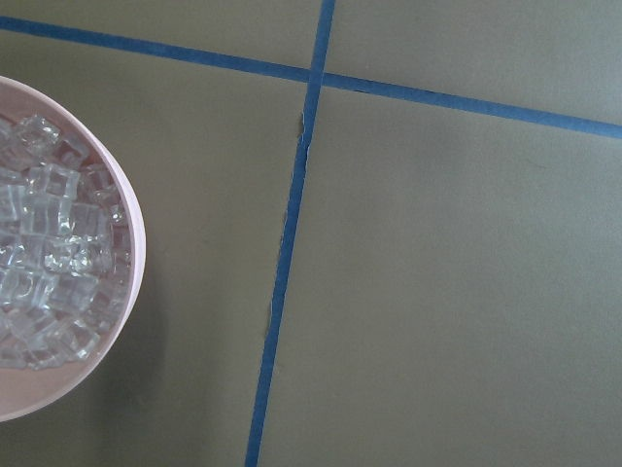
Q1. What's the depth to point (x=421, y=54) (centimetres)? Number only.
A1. 34.6

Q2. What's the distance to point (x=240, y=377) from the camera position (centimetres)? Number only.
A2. 35.4

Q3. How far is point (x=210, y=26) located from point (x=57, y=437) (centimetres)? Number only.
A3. 34.0

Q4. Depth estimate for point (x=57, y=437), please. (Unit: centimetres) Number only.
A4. 35.2

